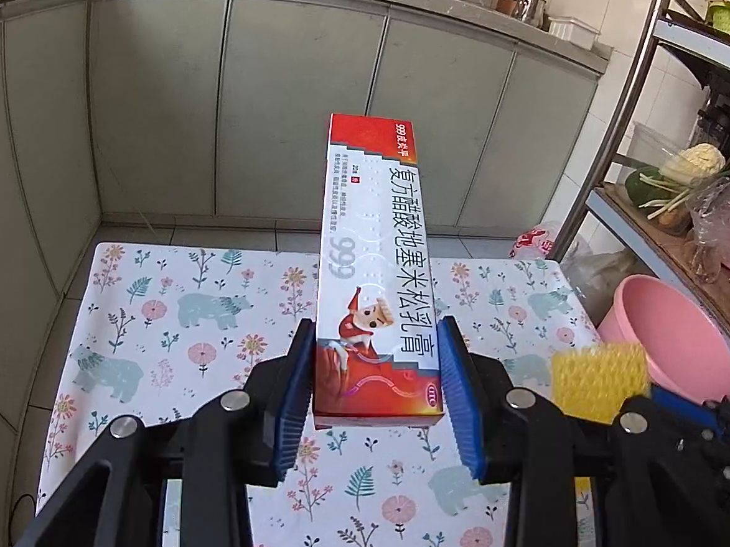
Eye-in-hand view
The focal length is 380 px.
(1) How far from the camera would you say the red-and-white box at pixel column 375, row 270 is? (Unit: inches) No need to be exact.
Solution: 5 in.
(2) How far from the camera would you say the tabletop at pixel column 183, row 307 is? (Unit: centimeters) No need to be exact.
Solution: 29 cm.
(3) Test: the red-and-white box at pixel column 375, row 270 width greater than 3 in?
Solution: No.
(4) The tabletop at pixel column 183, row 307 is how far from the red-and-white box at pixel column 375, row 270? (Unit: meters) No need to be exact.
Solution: 0.24 m.
